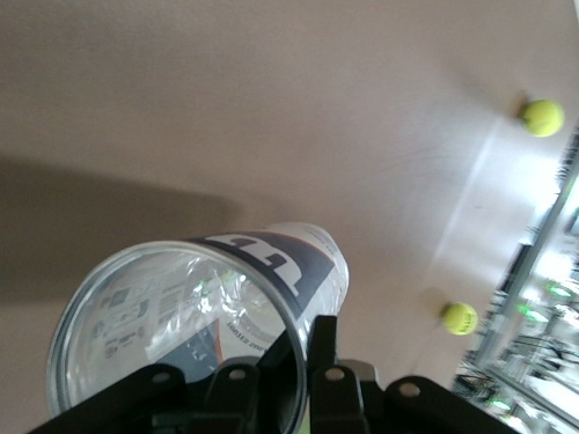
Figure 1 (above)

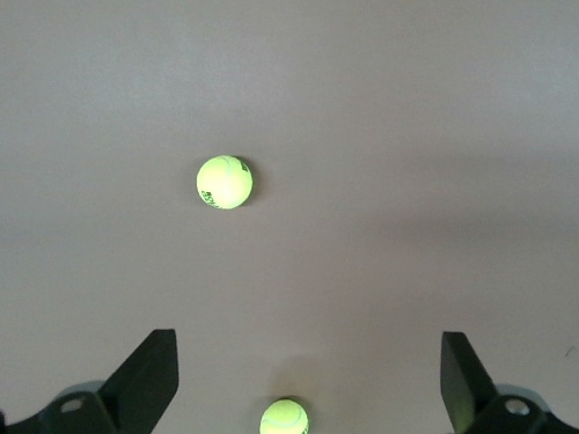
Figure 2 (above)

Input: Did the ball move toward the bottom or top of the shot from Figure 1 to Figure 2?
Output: top
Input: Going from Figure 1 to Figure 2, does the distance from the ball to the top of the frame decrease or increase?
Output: decrease
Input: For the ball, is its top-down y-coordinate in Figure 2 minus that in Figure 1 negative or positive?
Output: negative
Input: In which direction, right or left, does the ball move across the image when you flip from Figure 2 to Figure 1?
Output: right
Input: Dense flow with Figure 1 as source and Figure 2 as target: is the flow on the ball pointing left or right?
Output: left
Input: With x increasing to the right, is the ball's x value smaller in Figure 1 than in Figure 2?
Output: no
